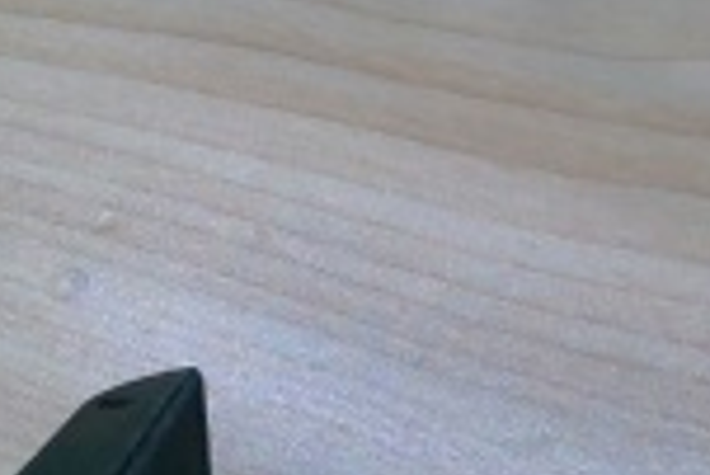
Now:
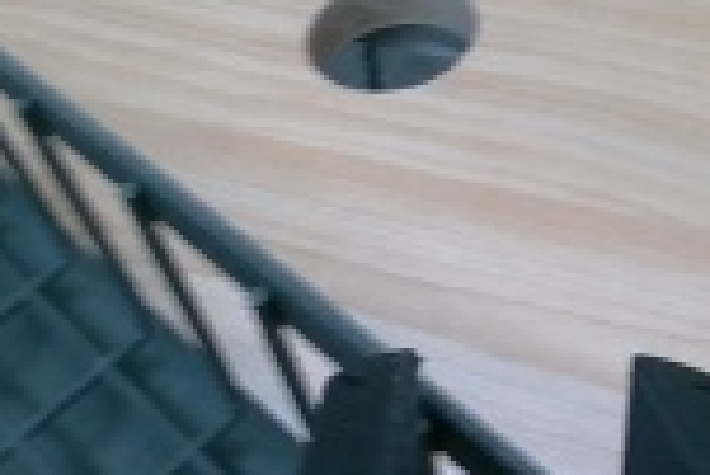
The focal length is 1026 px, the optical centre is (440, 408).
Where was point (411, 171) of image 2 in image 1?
out of view
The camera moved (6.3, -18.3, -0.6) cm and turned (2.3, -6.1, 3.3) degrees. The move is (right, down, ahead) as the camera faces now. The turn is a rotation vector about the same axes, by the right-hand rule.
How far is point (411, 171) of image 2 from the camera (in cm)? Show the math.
Same point in image 1: out of view, so can't triangulate
Depth ≈ 26.4 cm
